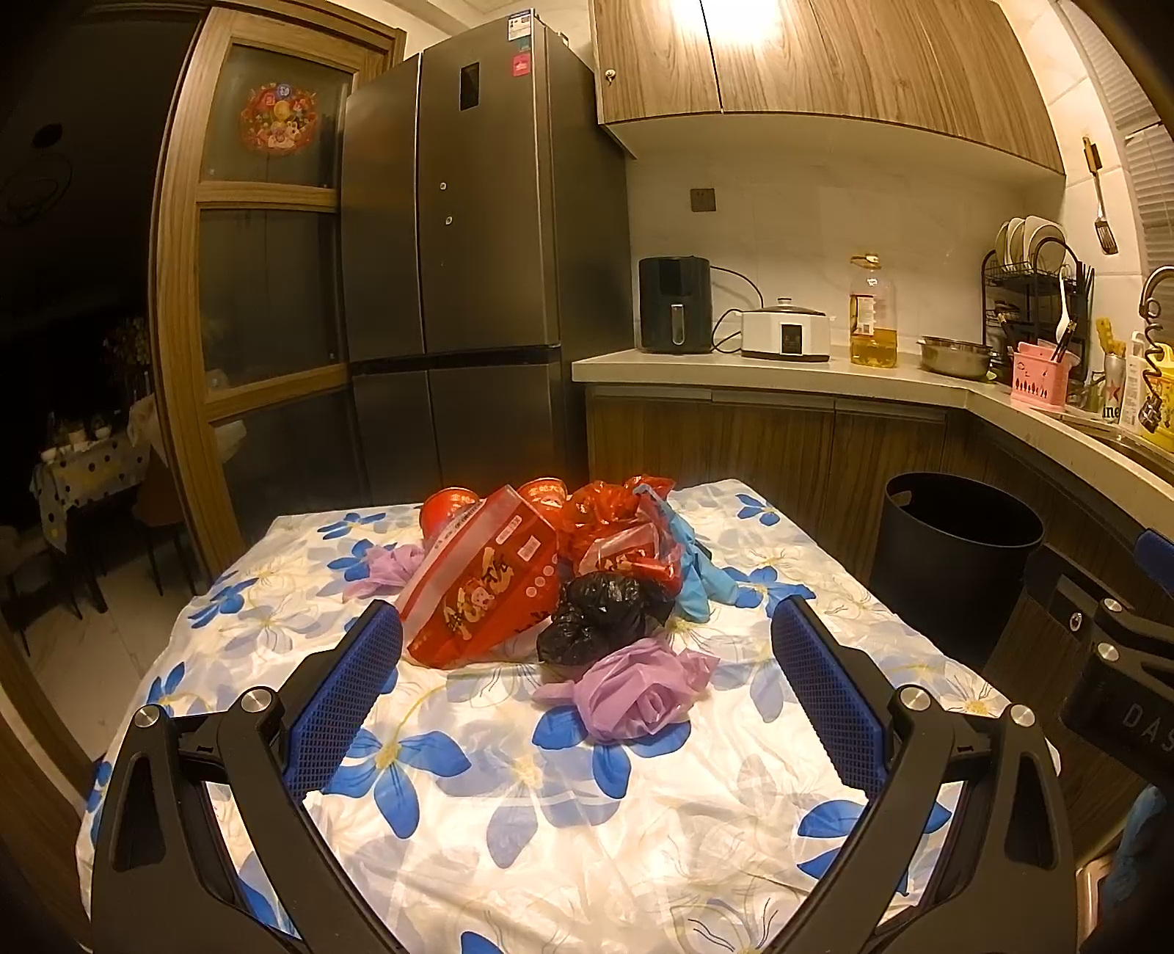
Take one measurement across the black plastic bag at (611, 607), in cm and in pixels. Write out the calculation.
Real size ≈ 9.5 cm
Edges: (535, 647), (657, 583)
Size in pixels = √((657 − 535)² + (647 − 583)²) = 138 px
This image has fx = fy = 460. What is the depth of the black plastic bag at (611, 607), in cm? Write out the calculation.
Depth = focal length × real size / size in pixels = 460 × 9.5 / 138 = 31.7 cm
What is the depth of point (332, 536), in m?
0.537
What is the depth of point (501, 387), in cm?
104.5
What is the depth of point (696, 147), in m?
1.193
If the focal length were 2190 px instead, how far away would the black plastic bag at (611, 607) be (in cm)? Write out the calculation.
Depth = focal length × real size / size in pixels = 2190 × 9.5 / 138 = 150.8 cm
